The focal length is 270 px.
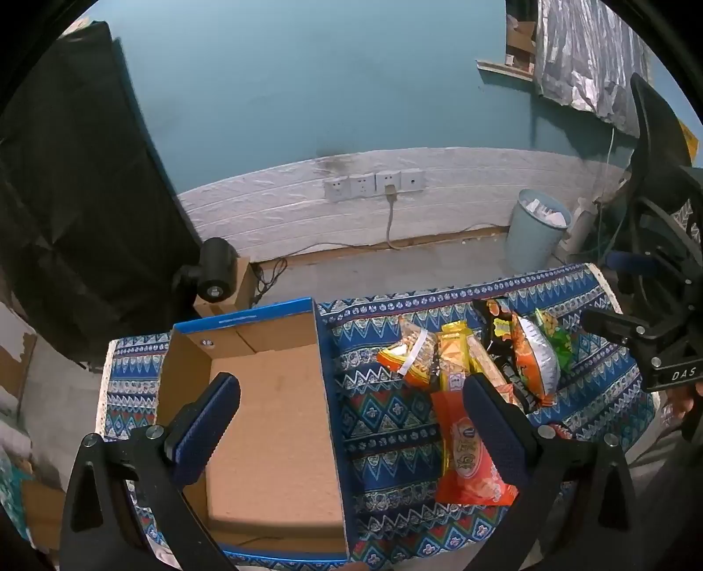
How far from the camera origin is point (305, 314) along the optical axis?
35.6 cm

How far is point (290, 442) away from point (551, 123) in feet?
4.002

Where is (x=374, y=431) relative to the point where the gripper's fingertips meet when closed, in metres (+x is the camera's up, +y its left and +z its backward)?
(-0.139, -0.031, -0.184)

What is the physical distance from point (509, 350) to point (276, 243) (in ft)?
2.811

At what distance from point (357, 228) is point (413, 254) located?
244mm

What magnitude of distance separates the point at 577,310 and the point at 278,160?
34.27 inches

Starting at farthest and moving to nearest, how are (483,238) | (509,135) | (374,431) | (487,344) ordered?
1. (483,238)
2. (509,135)
3. (487,344)
4. (374,431)

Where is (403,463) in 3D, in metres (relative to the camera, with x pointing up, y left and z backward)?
(-0.210, -0.067, -0.288)

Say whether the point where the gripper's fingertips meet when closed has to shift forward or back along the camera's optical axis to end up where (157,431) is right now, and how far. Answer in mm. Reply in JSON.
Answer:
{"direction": "back", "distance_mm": 70}

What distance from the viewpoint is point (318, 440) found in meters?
0.327

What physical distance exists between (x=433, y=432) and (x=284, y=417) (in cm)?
21.0

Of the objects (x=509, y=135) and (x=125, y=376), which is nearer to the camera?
(x=125, y=376)

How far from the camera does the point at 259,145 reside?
26.58 inches

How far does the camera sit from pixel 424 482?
0.890 ft

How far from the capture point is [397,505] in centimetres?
25.0

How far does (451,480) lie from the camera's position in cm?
22.9

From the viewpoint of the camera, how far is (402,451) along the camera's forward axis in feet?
0.980

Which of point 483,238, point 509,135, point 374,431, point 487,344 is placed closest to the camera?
point 374,431

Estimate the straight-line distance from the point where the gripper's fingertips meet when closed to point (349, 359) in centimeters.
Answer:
26.2

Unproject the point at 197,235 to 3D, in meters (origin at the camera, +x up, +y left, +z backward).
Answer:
(0.227, 0.569, -0.876)

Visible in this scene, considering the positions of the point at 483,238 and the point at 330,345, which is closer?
the point at 330,345

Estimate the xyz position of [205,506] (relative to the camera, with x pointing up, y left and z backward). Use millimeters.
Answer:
(-305, 208, -258)

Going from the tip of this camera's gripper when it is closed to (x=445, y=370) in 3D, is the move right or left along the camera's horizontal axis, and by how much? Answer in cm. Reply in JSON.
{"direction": "right", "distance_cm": 12.4}

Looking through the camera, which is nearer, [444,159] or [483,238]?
[444,159]

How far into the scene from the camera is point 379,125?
67.5cm

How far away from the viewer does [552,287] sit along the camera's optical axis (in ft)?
1.412

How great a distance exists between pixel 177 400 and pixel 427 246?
989mm
